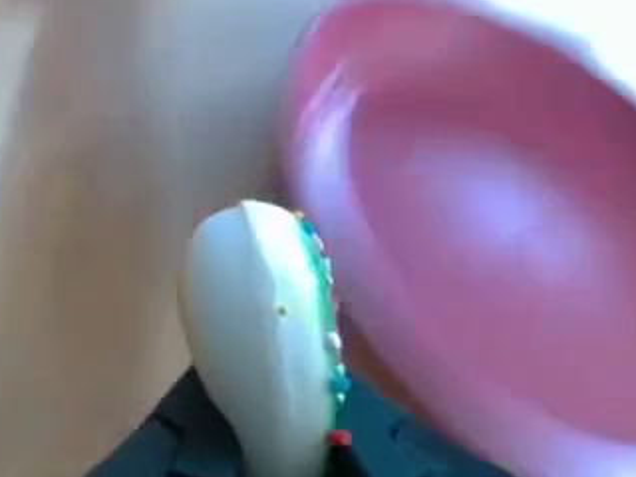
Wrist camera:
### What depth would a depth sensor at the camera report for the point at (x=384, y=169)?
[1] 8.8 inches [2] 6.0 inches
[1]

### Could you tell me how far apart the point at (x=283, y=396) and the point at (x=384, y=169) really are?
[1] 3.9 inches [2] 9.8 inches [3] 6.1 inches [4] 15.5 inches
[3]

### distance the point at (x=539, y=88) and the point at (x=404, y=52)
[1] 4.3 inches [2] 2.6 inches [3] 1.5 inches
[2]

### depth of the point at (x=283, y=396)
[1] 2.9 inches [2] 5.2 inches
[1]

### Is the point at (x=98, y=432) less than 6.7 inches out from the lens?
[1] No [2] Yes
[2]

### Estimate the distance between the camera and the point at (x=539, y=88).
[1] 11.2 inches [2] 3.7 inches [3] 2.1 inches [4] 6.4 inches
[1]

